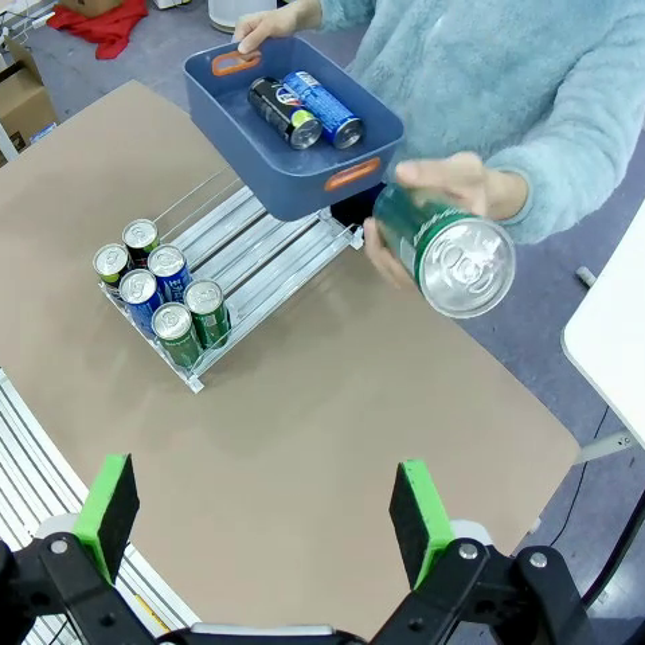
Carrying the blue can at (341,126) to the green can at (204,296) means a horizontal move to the left in the frame.
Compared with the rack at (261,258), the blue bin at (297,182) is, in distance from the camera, closer.
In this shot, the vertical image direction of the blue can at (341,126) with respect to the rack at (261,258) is up.
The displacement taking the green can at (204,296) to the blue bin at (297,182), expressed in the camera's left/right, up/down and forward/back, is 112 mm to the right, 119 mm up and 104 mm back.
